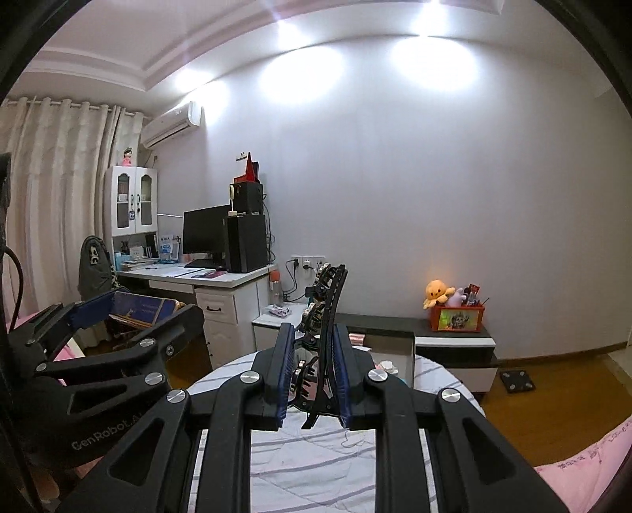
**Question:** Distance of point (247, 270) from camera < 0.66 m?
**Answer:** no

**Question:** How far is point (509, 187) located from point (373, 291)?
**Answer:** Roughly 1.18 m in a straight line.

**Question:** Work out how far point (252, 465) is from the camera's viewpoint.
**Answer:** 0.24 m or so.

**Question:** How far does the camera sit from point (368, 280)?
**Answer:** Roughly 1.54 m.

